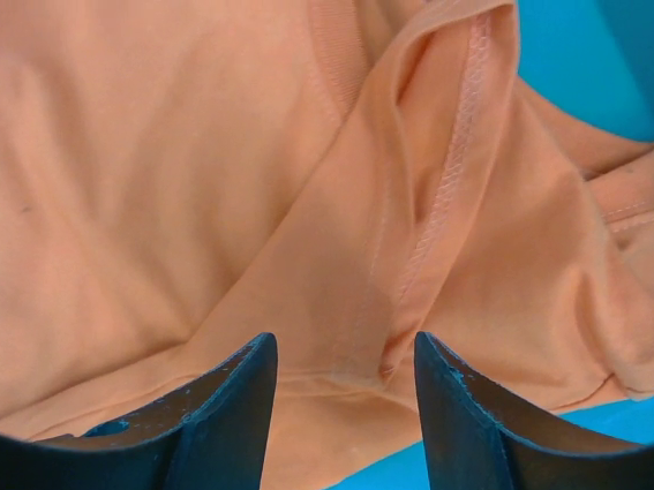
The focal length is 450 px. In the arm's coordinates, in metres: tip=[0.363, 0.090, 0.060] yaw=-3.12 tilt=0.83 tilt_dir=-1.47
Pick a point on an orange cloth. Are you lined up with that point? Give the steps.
Orange cloth: pixel (337, 175)
Spot straight below the gripper: (352, 327)
Offset right in the picture ≈ -0.008 m
Offset up in the picture ≈ 0.060 m
Picture right, in the arm's axes = (cos(yaw), sin(yaw)) = (cos(-3.12), sin(-3.12)) = (-1.000, -0.022)
Picture up, in the arm's axes = (-sin(yaw), cos(yaw)) = (0.022, -1.000)
Move = offset right × picture right + offset up × picture up = -0.008 × (-1.000, -0.022) + 0.060 × (0.022, -1.000) = (0.009, -0.060) m
New position = tip + move = (0.363, 0.090) + (0.009, -0.060) = (0.372, 0.030) m
Distance to move = √(0.009² + (-0.060)²) = 0.061 m
Lined up (within 0.02 m)? 0.061 ≥ 0.02, so no
